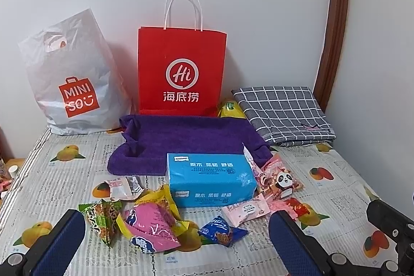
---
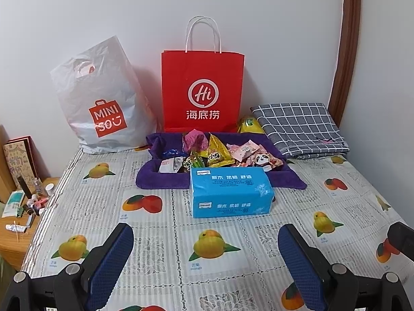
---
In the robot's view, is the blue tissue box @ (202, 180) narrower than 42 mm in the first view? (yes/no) no
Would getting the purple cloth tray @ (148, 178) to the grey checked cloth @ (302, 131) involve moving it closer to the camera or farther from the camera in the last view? farther
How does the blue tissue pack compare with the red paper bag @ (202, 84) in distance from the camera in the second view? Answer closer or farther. closer
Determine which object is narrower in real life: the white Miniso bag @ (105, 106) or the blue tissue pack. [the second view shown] blue tissue pack
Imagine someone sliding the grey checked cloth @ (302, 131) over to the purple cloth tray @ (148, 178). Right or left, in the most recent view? left
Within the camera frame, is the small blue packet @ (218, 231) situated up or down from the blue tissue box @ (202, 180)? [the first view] down
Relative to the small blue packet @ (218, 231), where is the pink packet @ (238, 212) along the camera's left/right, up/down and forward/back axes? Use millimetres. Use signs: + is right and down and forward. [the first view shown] [40, -19, 31]
